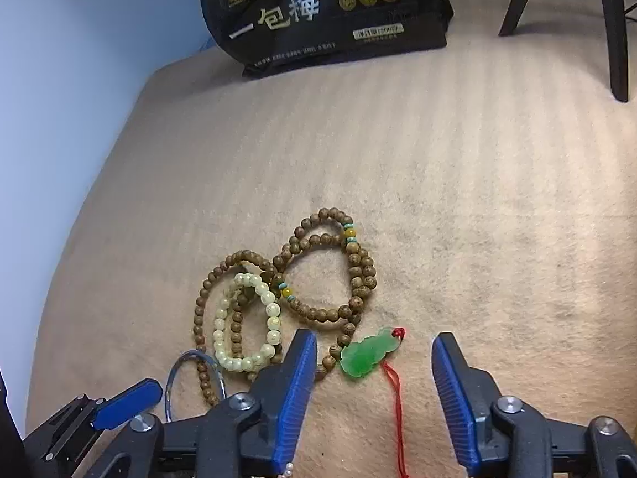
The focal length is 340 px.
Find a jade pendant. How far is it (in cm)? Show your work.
Position in the image: (369, 352)
Opposite edges: (342, 372), (399, 327)
Apparent span = sqrt((399 - 342)^2 + (372 - 327)^2) = 73 px
Real span: about 3.6 cm
Depth = focal length * real span / apparent span = 340 * 3.6 / 73 = 16.8 cm
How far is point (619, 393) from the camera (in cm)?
11.0
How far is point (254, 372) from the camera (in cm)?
17.1
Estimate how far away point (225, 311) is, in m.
0.20
